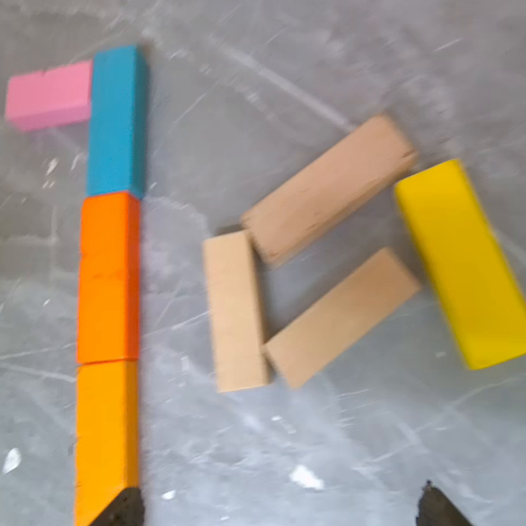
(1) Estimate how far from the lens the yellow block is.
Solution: 17.2cm
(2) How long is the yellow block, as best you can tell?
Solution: 9.1cm
